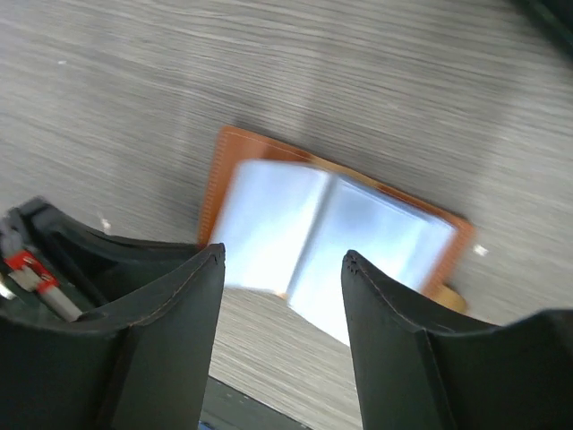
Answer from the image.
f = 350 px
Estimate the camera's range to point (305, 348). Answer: Approximately 25.9 cm.
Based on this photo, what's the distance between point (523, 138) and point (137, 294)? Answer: Approximately 18.8 cm.
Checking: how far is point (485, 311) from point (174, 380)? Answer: Approximately 18.9 cm.
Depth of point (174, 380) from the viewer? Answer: Approximately 8.7 cm.
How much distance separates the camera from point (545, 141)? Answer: Approximately 17.2 cm.
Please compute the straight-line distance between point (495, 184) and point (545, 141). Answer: Approximately 3.0 cm.
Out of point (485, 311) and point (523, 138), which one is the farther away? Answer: Point (485, 311).
